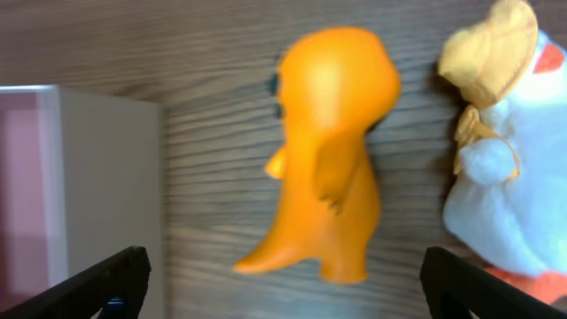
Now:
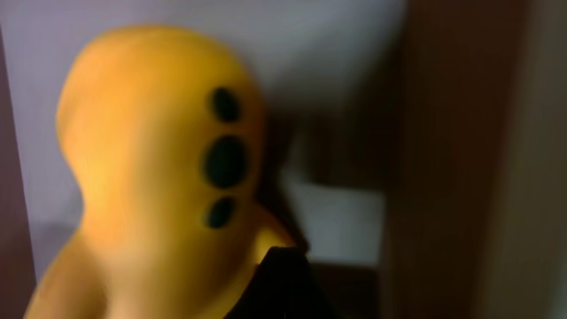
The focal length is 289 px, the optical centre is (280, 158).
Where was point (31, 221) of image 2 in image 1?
[13, 234]
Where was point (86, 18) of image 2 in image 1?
[40, 129]
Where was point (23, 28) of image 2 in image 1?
[14, 134]
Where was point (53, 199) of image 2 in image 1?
[24, 222]
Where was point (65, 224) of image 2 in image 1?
[29, 235]
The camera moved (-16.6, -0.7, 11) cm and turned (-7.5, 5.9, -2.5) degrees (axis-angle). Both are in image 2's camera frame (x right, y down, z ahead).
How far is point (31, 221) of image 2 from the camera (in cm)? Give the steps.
Same point in image 1: (13, 234)
Lens distortion: small
Without the rotation = (13, 234) rotated by (7.5, -5.9, 2.5) degrees = (-43, 187)
Disparity in x = -43 - 31 = -74 px
Pixels from centre = -43 - 280 = -323 px
Depth = (focal length · move right - pixels from centre · move ahead) / disparity = (289 · (-16.6) - (-323) · 11) / (-74) = (-4797.4 - (-3553)) / (-74) = -1244.4 / (-74) = 16.8 cm
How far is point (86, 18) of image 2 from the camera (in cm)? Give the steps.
Same point in image 1: (40, 129)
Lens distortion: small
Without the rotation = (40, 129) rotated by (7.5, -5.9, 2.5) degrees = (-20, 72)
Disparity in x = -20 - 86 = -106 px
Pixels from centre = -20 - 280 = -300 px
Depth = (focal length · move right - pixels from centre · move ahead) / disparity = (289 · (-16.6) - (-300) · 11) / (-106) = (-4797.4 - (-3300)) / (-106) = -1497.4 / (-106) = 14.1 cm
